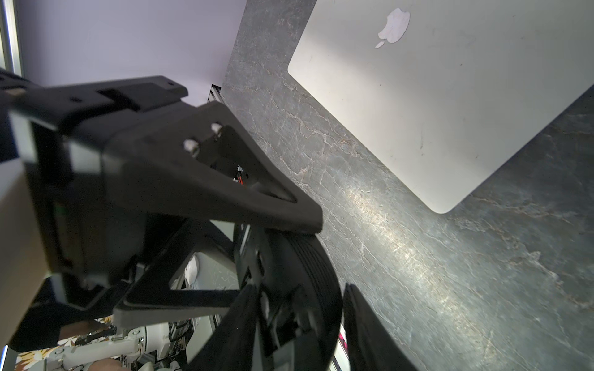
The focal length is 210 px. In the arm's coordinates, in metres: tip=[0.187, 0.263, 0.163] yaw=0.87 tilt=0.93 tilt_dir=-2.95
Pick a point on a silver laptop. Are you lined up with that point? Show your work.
Silver laptop: at (444, 97)
Going straight down, the gripper lands at: (299, 298)
Gap right in the image ≈ 0.030 m
Gap up in the image ≈ 0.124 m
Image right, in the arm's axes = (cos(yaw), sin(yaw)) = (cos(0.87), sin(0.87)) = (0.645, 0.764)
Image up, in the arm's axes = (-sin(yaw), cos(yaw)) = (-0.764, 0.645)
Move = gap right · image right + gap up · image up = 0.030 · (0.645, 0.764) + 0.124 · (-0.764, 0.645) = (-0.075, 0.103) m
Target = tip + move = (0.187, 0.263) + (-0.075, 0.103) = (0.112, 0.366) m
Distance to move = √((-0.075)² + 0.103²) = 0.127 m
Lined up (within 0.02 m)? 0.127 ≥ 0.02, so no
